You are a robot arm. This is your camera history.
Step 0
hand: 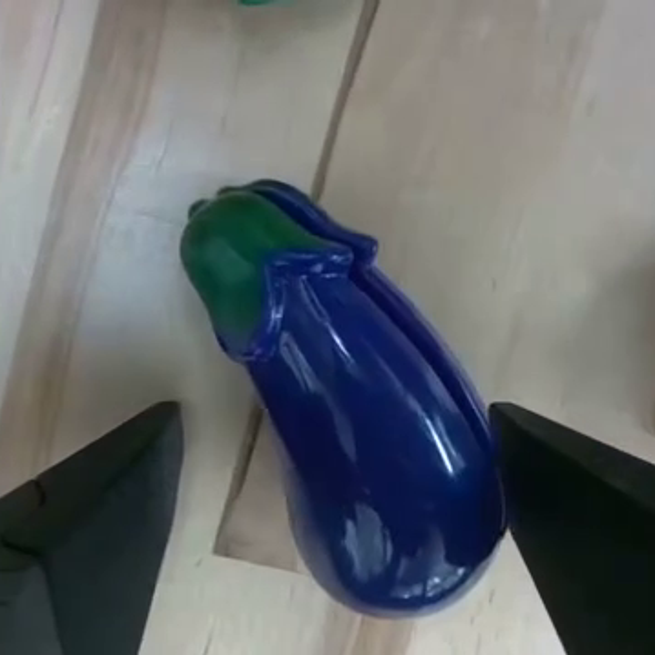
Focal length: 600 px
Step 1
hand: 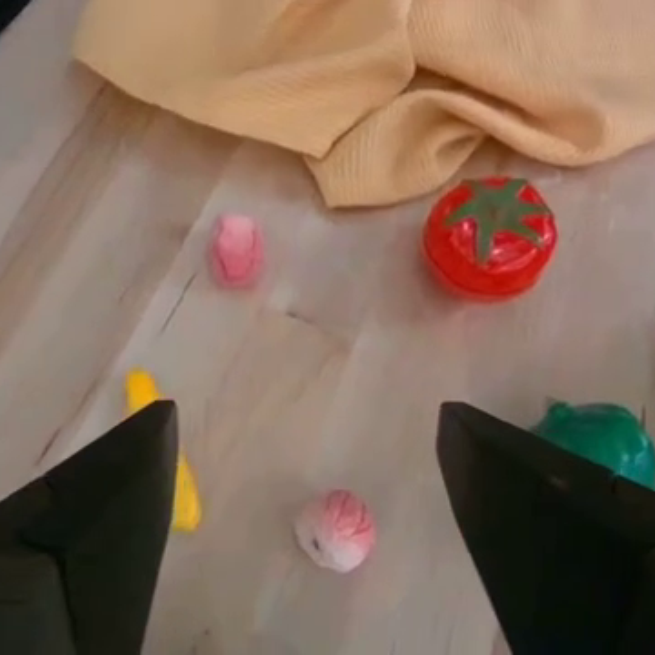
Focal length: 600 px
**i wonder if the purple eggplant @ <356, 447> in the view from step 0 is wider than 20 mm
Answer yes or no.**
Yes

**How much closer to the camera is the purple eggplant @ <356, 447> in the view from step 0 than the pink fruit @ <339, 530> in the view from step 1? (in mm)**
124 mm

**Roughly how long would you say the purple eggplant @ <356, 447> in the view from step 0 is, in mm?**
About 74 mm

